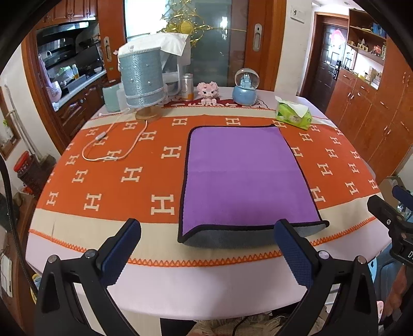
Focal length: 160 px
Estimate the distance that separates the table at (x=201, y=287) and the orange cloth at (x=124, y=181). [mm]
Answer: About 275 millimeters, straight-line.
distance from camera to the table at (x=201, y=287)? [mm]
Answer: Depth: 204 millimeters.
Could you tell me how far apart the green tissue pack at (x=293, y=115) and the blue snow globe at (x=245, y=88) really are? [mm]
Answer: Around 211 millimeters, point to point.
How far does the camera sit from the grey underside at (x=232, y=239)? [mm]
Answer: The grey underside at (x=232, y=239) sits about 238 millimeters away.
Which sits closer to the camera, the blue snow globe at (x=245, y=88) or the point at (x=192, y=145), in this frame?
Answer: The point at (x=192, y=145) is nearer.
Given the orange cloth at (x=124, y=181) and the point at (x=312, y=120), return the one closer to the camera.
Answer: The orange cloth at (x=124, y=181) sits closer.
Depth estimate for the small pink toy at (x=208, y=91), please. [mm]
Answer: It's roughly 547 millimeters from the lens.
